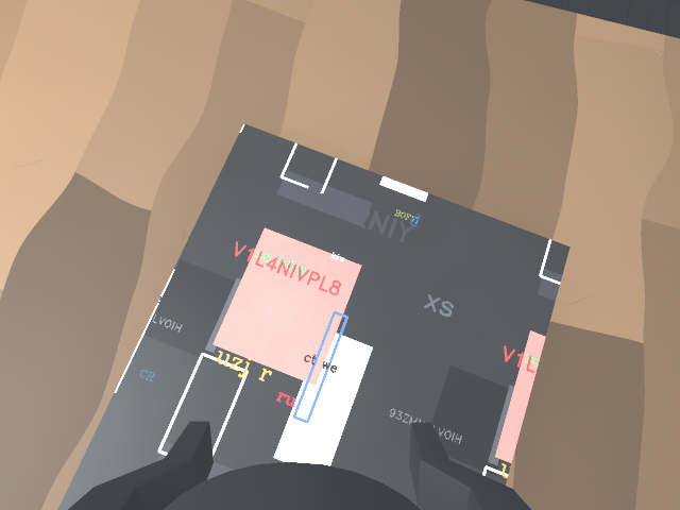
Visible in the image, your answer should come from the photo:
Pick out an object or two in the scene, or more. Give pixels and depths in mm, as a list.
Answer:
- book (334,326): 179 mm

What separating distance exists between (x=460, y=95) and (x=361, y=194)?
8.3cm

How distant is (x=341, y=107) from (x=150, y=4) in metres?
0.112

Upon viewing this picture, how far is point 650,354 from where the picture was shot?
20.2cm

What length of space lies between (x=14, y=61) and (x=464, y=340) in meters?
0.248

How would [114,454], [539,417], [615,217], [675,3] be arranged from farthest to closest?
[675,3], [615,217], [539,417], [114,454]

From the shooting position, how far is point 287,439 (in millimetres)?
169

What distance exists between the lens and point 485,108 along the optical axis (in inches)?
8.88

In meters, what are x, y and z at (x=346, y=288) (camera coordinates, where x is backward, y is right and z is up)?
(-0.183, 0.003, -0.014)

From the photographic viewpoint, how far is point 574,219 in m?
0.215

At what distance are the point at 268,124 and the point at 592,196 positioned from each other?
0.161m

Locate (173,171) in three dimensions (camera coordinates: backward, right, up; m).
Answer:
(-0.210, -0.078, 0.039)

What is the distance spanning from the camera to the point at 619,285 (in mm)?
209

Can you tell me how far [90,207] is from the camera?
0.205 m

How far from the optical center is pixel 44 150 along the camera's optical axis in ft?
0.687

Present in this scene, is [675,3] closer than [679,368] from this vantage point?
No

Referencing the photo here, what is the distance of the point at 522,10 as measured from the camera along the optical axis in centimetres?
24.0

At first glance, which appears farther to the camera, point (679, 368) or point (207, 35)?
point (207, 35)
